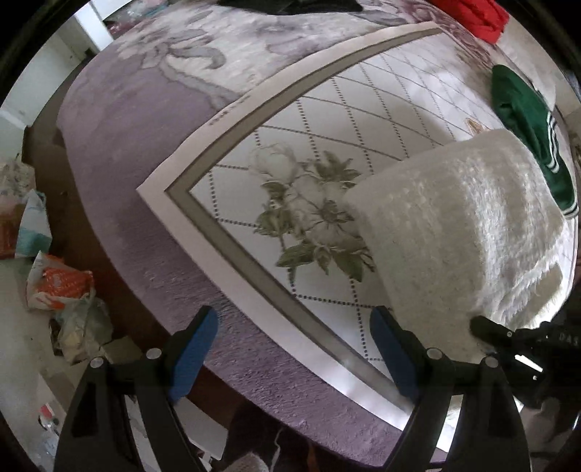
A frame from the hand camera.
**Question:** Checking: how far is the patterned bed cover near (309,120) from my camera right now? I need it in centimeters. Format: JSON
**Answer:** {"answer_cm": 23.1}

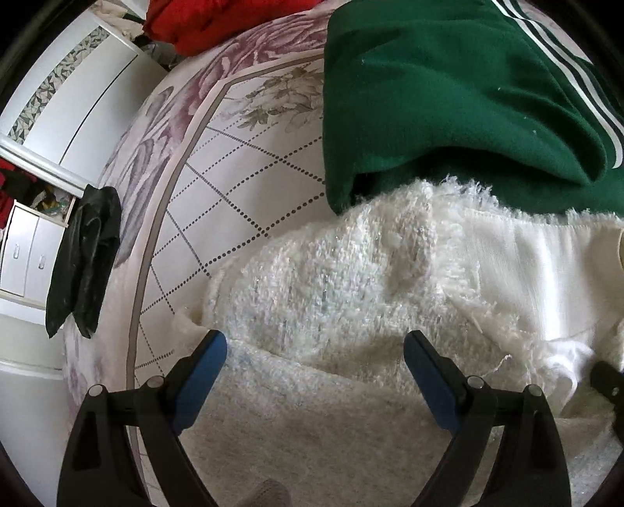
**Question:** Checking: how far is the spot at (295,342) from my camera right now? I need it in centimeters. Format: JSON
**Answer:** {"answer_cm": 11.7}

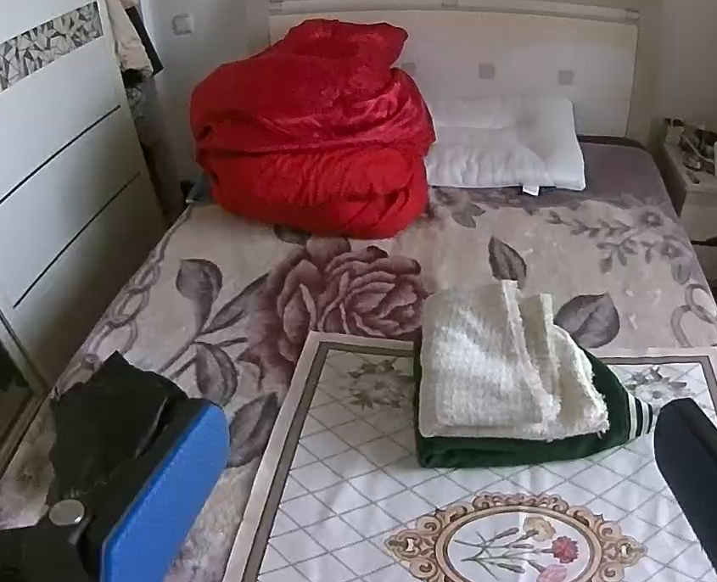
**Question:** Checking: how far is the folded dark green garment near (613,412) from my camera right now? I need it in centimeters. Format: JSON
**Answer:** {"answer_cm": 71.1}

